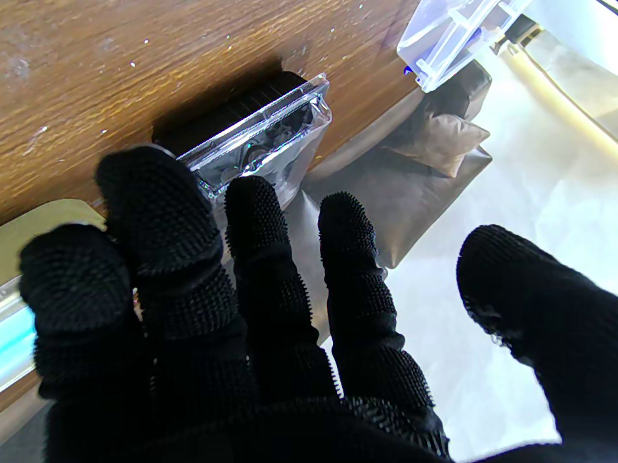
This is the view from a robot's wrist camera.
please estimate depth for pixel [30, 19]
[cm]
12.2 cm
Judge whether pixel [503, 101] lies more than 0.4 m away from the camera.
yes
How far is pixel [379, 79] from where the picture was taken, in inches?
20.2 in
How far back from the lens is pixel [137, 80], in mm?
183 mm
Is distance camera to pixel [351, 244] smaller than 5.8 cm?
no
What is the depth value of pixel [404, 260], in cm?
60.4 cm
